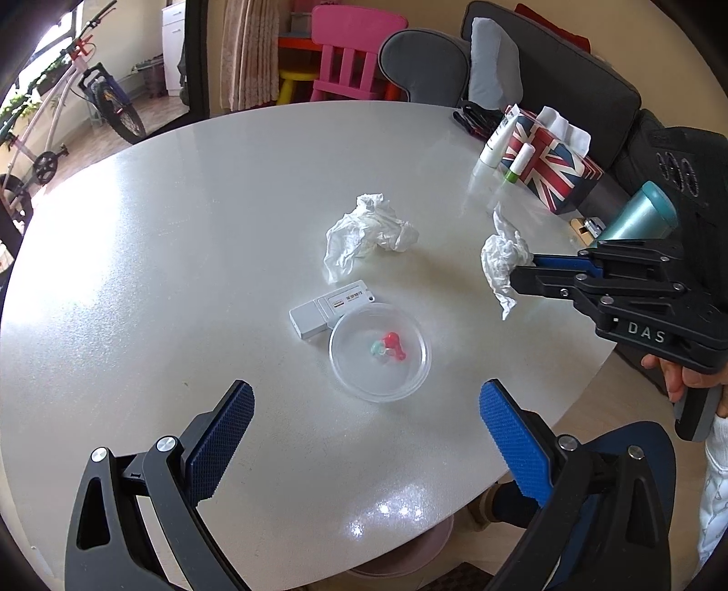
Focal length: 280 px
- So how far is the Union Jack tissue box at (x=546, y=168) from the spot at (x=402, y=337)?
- 351 millimetres
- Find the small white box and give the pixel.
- (x=328, y=309)
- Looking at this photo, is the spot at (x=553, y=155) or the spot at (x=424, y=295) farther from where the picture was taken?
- The spot at (x=553, y=155), I'd say.
